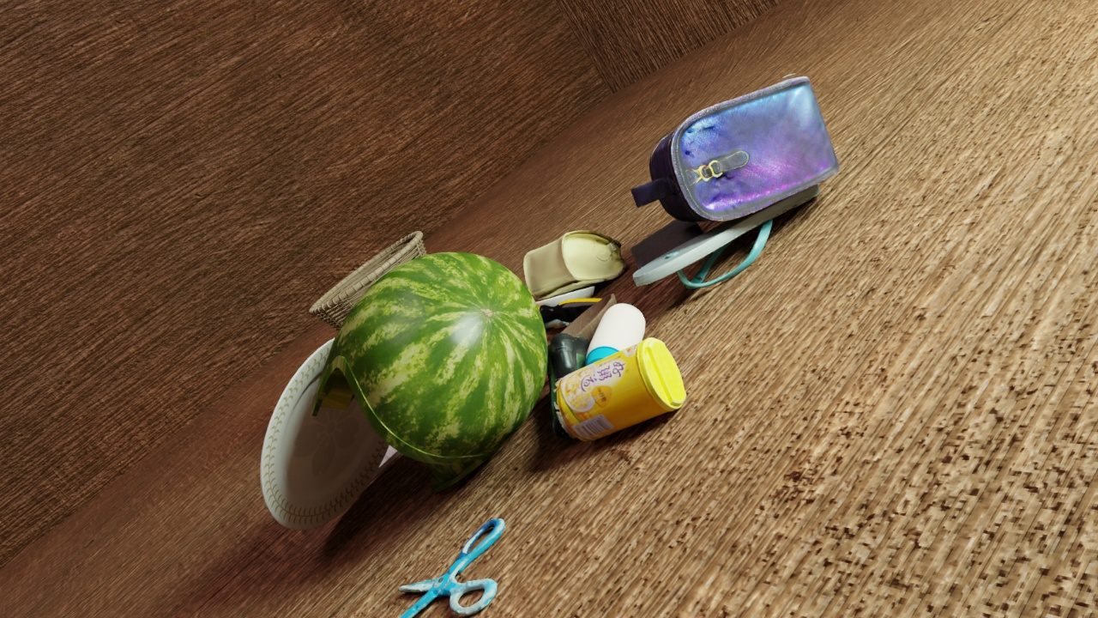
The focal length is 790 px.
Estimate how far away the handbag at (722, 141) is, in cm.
93.8
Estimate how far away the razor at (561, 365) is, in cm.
81.5
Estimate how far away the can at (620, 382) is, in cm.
71.4
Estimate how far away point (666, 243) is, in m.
1.053
